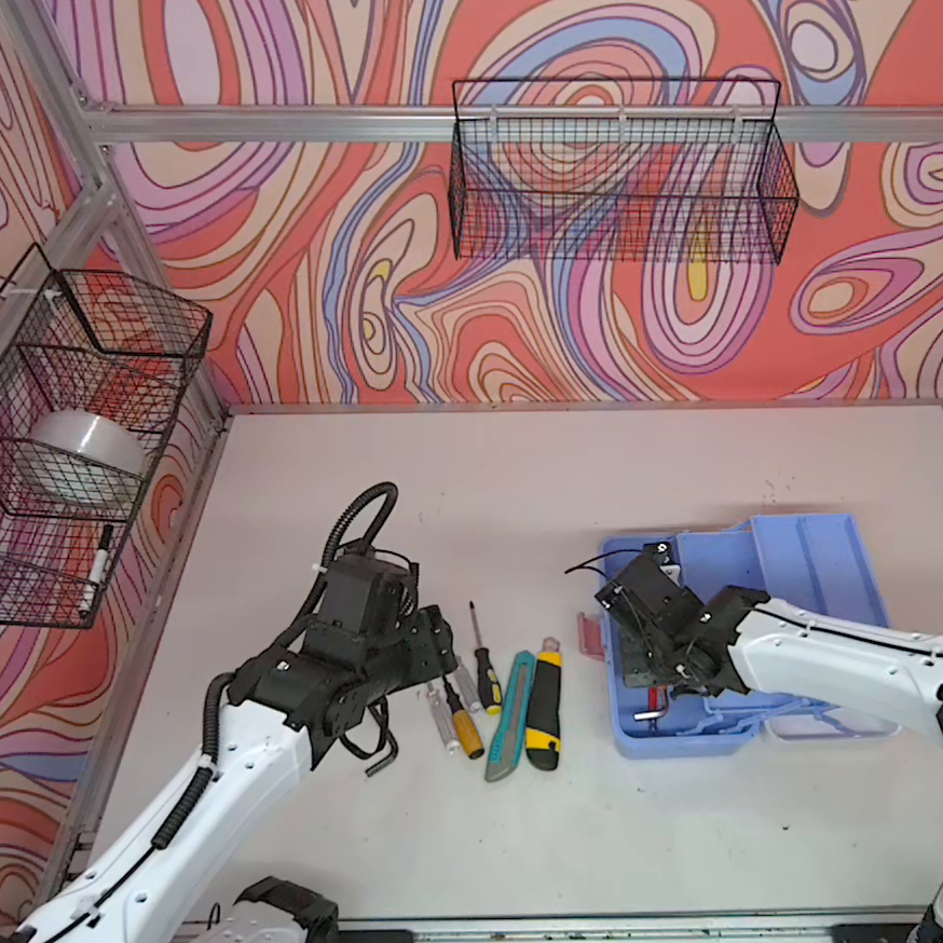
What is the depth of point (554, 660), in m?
0.950
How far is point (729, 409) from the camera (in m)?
1.258
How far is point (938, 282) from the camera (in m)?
1.130
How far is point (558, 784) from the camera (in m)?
0.866
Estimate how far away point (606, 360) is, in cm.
123.1
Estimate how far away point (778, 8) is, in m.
0.867
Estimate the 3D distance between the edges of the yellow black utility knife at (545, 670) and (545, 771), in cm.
11.5
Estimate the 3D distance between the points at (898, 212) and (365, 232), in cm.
70.9
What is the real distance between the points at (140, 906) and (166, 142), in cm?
86.2
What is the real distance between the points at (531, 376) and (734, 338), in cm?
31.7
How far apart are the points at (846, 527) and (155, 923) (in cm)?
78.8
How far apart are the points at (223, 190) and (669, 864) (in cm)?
95.7
